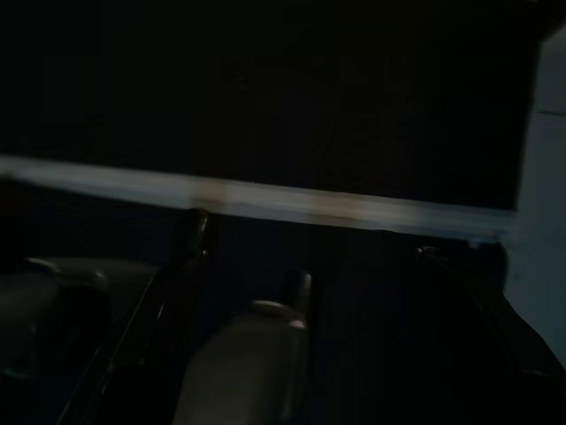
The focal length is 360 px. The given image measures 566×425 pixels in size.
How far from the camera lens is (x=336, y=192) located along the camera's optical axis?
626 mm

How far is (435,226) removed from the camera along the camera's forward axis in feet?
1.961

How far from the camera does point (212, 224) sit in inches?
25.19

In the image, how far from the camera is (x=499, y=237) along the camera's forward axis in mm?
574

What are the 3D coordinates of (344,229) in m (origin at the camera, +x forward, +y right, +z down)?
(0.619, 0.105, 0.040)

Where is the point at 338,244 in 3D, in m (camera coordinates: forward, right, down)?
(0.619, 0.095, 0.066)

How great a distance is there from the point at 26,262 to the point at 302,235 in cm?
40.7

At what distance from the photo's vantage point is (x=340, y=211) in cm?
62.3

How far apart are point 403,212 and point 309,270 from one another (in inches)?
7.46

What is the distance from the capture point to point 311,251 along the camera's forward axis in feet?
2.046

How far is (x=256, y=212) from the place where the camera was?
644mm

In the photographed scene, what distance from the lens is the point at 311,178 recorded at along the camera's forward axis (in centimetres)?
63.4

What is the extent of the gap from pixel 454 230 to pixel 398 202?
0.329ft

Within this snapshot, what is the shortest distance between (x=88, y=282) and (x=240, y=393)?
0.186 m

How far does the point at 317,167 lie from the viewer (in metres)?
0.635

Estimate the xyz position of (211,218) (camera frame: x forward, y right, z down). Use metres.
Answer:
(0.631, -0.126, 0.021)
